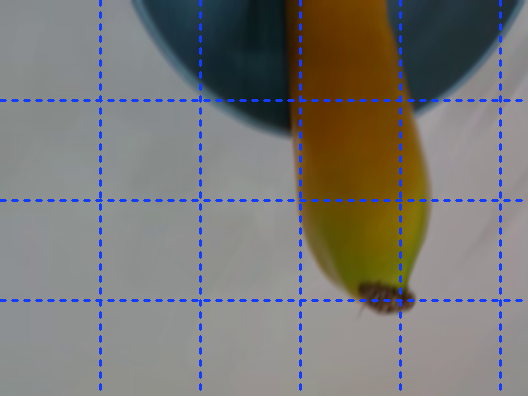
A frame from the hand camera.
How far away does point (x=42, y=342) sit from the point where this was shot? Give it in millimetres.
341 mm
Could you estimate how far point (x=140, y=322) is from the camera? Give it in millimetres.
351 mm
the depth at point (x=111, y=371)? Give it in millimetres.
372 mm
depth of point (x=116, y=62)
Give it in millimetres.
249 mm
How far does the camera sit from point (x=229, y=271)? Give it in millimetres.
343 mm
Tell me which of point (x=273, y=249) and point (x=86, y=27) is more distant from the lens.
Point (x=273, y=249)
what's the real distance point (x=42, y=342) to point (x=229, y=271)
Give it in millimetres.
135 mm
